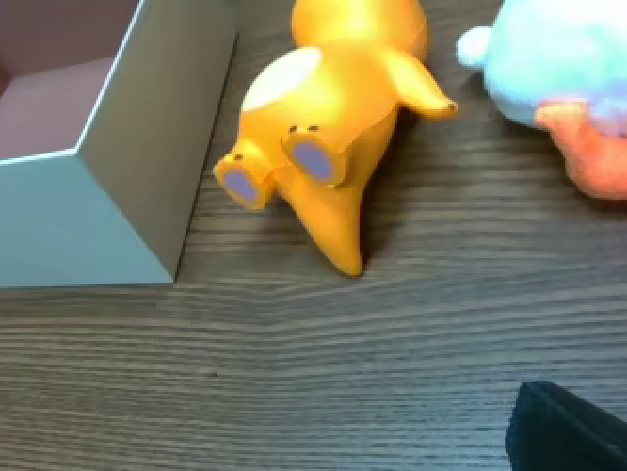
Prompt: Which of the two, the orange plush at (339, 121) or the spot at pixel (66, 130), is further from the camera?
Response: The spot at pixel (66, 130)

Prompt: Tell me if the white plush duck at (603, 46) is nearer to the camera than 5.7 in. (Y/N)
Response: N

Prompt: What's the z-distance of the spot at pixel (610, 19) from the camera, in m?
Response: 0.220 m

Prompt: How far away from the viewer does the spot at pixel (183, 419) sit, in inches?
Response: 9.4 in

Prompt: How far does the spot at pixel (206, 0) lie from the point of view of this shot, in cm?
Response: 33.7 cm

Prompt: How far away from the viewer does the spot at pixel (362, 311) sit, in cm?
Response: 25.0 cm

